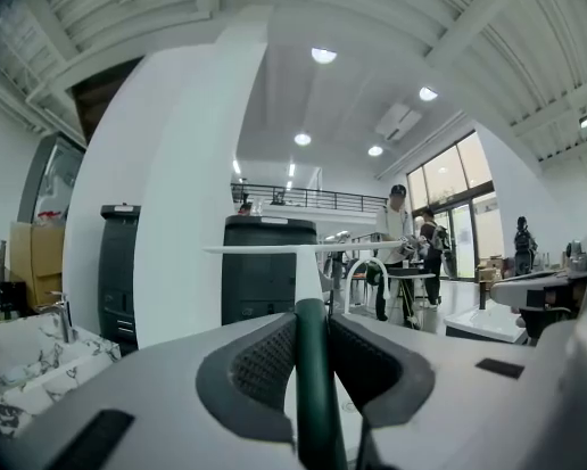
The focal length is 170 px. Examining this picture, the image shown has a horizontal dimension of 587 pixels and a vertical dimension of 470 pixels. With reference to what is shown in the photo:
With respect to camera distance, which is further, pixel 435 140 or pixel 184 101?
pixel 435 140

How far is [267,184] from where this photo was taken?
6.37 m

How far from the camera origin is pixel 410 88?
299.4 centimetres

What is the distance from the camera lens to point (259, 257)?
84.5 centimetres

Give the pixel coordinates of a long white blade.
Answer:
[297,247]

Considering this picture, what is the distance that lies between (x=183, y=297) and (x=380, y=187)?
7487 millimetres

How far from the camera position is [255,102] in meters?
4.33

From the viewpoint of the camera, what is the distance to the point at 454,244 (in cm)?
395.3

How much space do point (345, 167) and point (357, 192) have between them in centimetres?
110.4

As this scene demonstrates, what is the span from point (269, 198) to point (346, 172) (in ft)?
10.37

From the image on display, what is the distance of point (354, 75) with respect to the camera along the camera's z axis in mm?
3141

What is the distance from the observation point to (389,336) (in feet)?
0.21

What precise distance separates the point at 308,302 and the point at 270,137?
6452 millimetres

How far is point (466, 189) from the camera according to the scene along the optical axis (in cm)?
338.0

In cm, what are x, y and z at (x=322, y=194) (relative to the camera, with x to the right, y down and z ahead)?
(108.1, -154.8, 629.0)

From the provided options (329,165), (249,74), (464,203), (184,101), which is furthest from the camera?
(329,165)

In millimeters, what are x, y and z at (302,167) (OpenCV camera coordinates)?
(294, -2511, 6154)

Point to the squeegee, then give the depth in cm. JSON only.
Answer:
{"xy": [311, 379], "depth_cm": 7.8}

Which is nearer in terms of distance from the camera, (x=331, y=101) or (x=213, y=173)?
(x=213, y=173)
